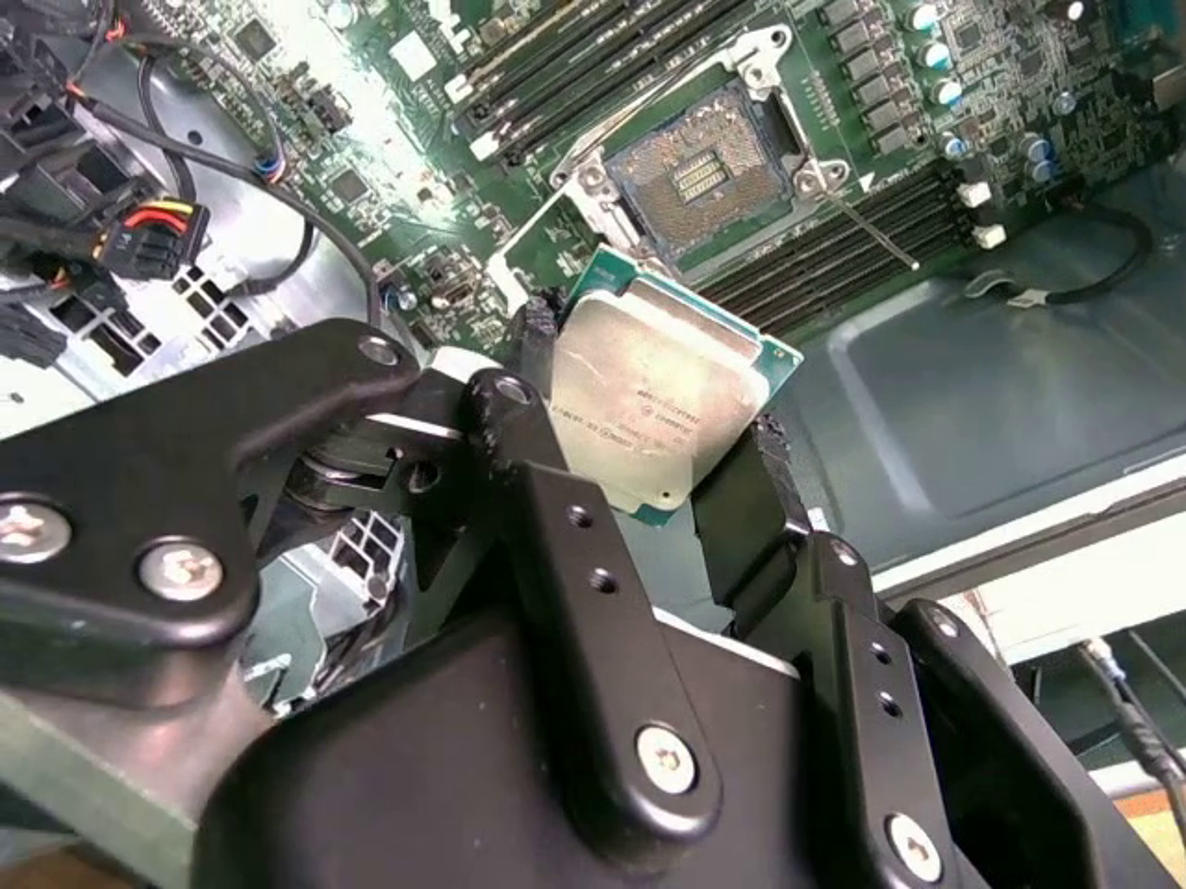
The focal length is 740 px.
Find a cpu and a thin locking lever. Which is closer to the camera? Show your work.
Cpu: at (651, 391), depth ≈ 14.4 cm
Thin locking lever: at (866, 228), depth ≈ 30.0 cm
Comparison: 14.4 < 30.0
Answer: cpu
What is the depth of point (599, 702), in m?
0.065
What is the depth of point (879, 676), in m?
0.090
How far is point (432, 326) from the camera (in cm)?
33.3
